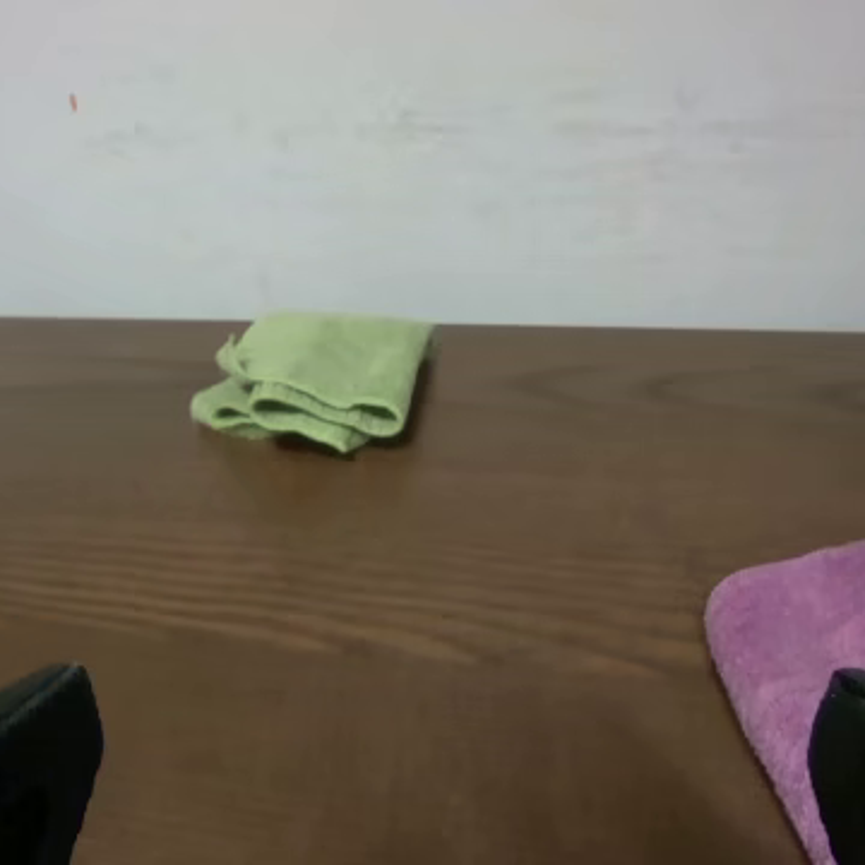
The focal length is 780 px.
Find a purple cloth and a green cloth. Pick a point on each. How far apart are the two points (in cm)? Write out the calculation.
Purple cloth: at (856, 604), depth ≈ 32.7 cm
Green cloth: at (323, 368), depth ≈ 48.3 cm
Offset across the image ≈ 27.3 cm
Depth offset = 48.3 - 32.7 = 15.6 cm
Straight-line distance = √(offset across the image² + depth offset²) = √(27.3² + 15.6²) = 31.4 cm
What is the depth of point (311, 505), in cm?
42.8
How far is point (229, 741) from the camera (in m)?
0.297
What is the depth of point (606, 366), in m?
0.558
